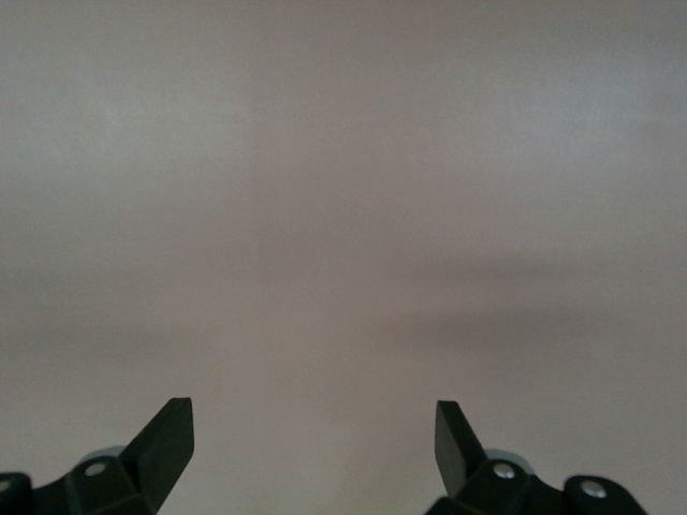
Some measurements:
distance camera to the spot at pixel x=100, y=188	20 inches
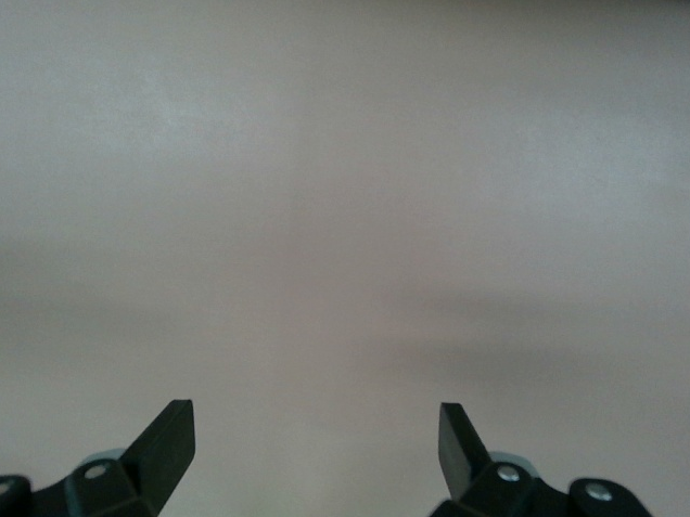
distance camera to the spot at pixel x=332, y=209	22 inches
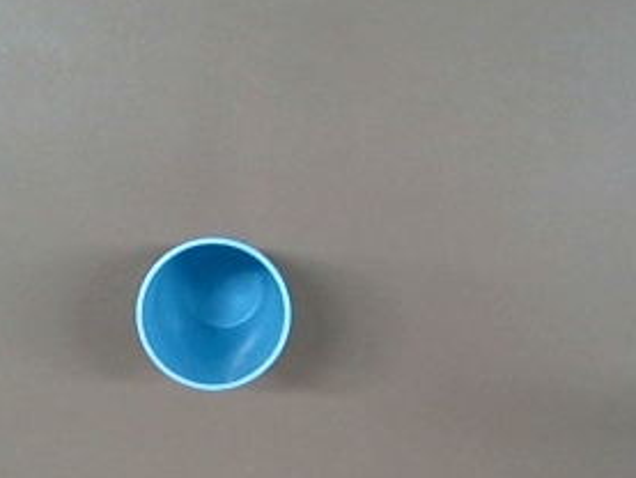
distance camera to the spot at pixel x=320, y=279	22 inches
